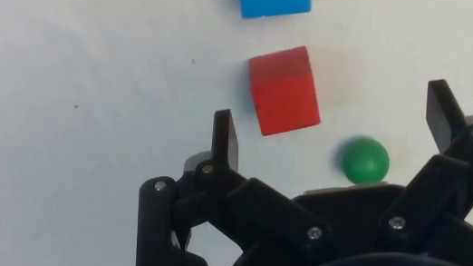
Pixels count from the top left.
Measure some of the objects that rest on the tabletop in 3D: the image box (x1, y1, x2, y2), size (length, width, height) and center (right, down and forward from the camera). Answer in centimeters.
1. red cube: [249, 46, 320, 135], [4.9, 4.8, 5.1], [4.0, -3.6, 45.7] cm
2. green ball: [342, 137, 390, 184], [4.0, 3.2, 3.9], [11.6, 2.0, 49.9] cm

